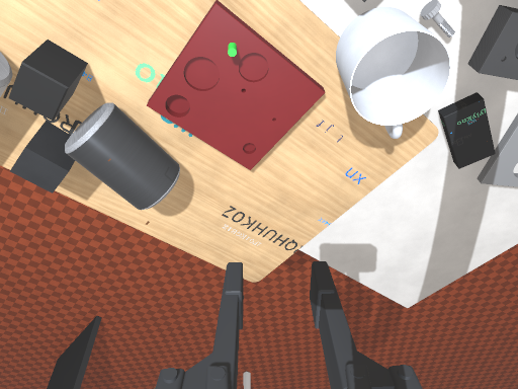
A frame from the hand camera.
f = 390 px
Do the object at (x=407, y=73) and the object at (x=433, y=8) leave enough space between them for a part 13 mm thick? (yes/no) no
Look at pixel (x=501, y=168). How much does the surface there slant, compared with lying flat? approx. 0 degrees
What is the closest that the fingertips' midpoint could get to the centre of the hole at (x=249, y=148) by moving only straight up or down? approx. 115 mm
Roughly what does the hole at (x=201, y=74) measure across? approx. 38 mm
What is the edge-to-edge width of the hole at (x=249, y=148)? approx. 16 mm
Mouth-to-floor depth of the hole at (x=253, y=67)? approx. 5 mm
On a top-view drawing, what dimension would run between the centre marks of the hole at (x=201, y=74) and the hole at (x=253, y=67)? approx. 56 mm
